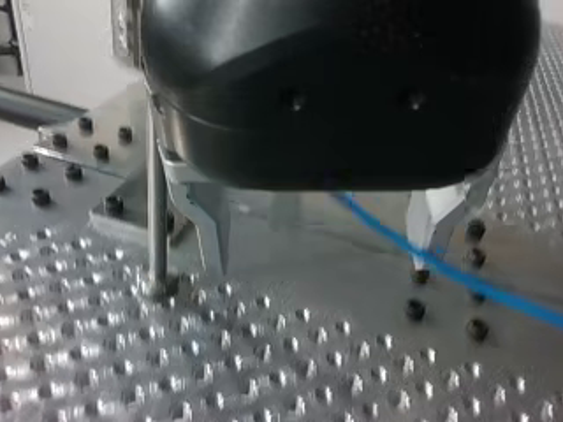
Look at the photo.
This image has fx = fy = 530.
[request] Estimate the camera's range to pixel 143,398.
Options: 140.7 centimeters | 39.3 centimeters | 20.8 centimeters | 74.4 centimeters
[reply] 20.8 centimeters
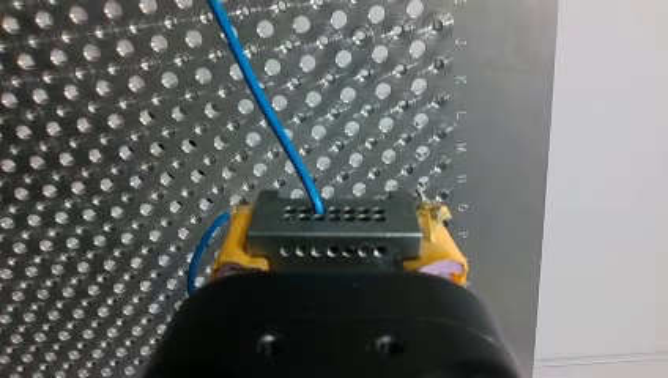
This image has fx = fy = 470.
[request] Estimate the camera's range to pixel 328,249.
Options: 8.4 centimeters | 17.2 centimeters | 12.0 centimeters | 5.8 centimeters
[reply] 12.0 centimeters
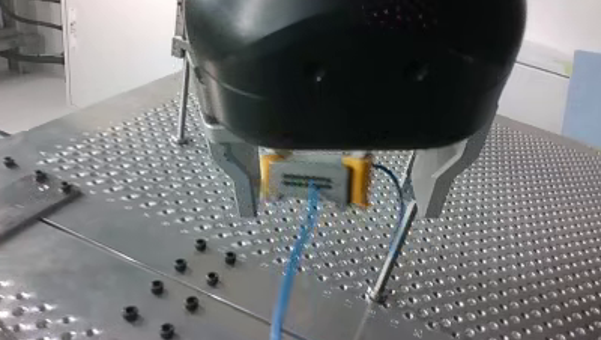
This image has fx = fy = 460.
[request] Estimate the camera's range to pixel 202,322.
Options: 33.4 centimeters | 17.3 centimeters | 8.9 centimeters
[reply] 33.4 centimeters
